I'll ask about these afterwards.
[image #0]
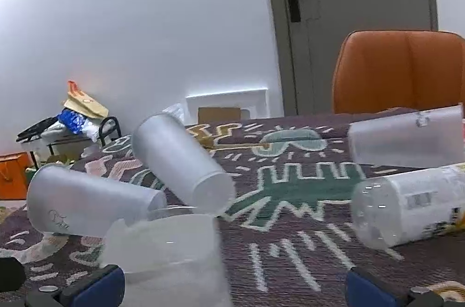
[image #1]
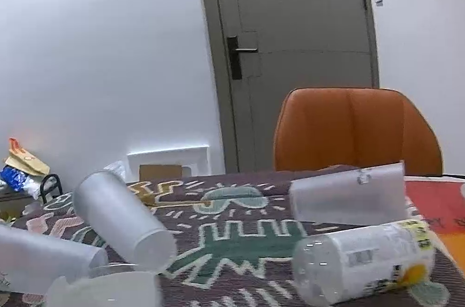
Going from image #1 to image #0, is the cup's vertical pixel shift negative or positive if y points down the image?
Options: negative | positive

negative

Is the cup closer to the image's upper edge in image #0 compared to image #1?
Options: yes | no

yes

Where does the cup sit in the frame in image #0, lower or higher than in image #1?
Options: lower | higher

higher

